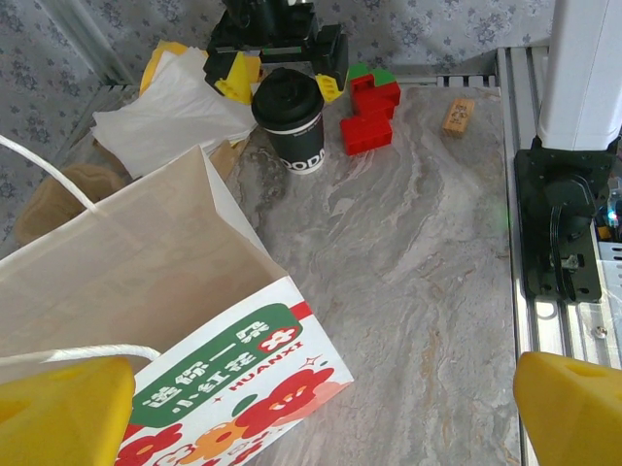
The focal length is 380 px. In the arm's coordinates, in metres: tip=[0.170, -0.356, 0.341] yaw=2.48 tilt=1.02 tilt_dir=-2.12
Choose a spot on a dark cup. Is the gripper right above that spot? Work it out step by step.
Dark cup: pixel (288, 101)
Going straight down, the gripper lands at: (383, 447)
Error right in the picture ≈ -0.074 m
Error up in the picture ≈ 0.348 m
Picture right, in the arm's axes = (cos(yaw), sin(yaw)) = (cos(2.48), sin(2.48)) = (-0.789, 0.614)
Picture up, in the arm's axes = (-sin(yaw), cos(yaw)) = (-0.614, -0.789)
Move = error right × picture right + error up × picture up = -0.074 × (-0.789, 0.614) + 0.348 × (-0.614, -0.789) = (-0.155, -0.320) m
Goal = tip + move = (0.170, -0.356) + (-0.155, -0.320) = (0.015, -0.676) m
Distance to move = √((-0.155)² + (-0.320)²) = 0.356 m
Lined up (within 0.02 m)? 0.356 ≥ 0.02, so no
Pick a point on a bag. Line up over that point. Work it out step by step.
Bag: pixel (162, 269)
Going straight down, the gripper lands at: (383, 447)
Error right in the picture ≈ -0.142 m
Error up in the picture ≈ 0.106 m
Picture right, in the arm's axes = (cos(yaw), sin(yaw)) = (cos(2.48), sin(2.48)) = (-0.789, 0.614)
Picture up, in the arm's axes = (-sin(yaw), cos(yaw)) = (-0.614, -0.789)
Move = error right × picture right + error up × picture up = -0.142 × (-0.789, 0.614) + 0.106 × (-0.614, -0.789) = (0.047, -0.171) m
Goal = tip + move = (0.170, -0.356) + (0.047, -0.171) = (0.217, -0.527) m
Distance to move = √(0.047² + (-0.171)²) = 0.177 m
Lined up to begin with (within 0.02 m)? 0.177 ≥ 0.02, so no
